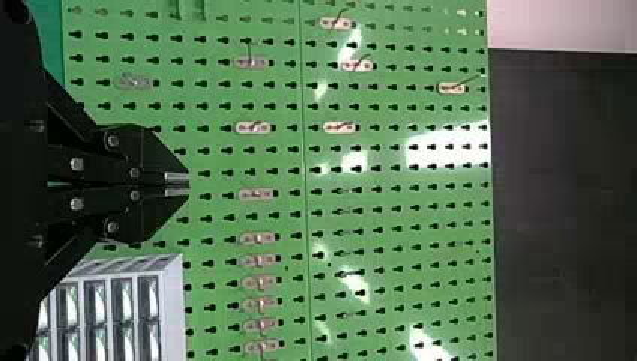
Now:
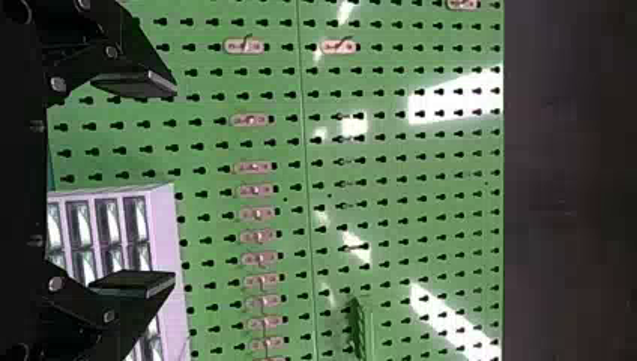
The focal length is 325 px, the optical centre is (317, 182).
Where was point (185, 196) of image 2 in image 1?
[192, 265]
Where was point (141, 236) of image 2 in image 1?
[153, 314]
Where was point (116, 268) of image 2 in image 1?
[126, 346]
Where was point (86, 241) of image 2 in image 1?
[100, 319]
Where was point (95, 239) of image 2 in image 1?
[109, 318]
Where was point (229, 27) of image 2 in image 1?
[240, 111]
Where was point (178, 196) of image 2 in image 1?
[185, 265]
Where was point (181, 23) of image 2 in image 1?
[196, 107]
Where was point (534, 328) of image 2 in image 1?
out of view
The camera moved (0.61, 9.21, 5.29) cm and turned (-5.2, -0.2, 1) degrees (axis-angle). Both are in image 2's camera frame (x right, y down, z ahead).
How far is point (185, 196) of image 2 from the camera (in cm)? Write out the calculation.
Same point in image 1: (192, 265)
Lens distortion: small
With the camera's turn undone = (192, 265) rotated by (5.2, 0.2, -1) degrees = (197, 236)
Shift in y = 236 - 196 = 40 px
Pixels from centre = 236 - 182 = 54 px
Depth = (focal length * move down - pixels from centre * move ahead) / shift = (325 * 9.21 - 54 * 5.29) / 40 = (2993.25 - 285.66) / 40 = 2707.59 / 40 = 67.7 cm
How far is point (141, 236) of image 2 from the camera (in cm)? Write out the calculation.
Same point in image 1: (153, 314)
Lens distortion: small
With the camera's turn undone = (153, 314) rotated by (5.2, 0.2, -1) degrees = (162, 283)
Shift in y = 283 - 236 = 47 px
Pixels from centre = 283 - 182 = 101 px
Depth = (focal length * move down - pixels from centre * move ahead) / shift = (325 * 9.21 - 101 * 5.29) / 47 = (2993.25 - 534.29) / 47 = 2458.96 / 47 = 52.3 cm
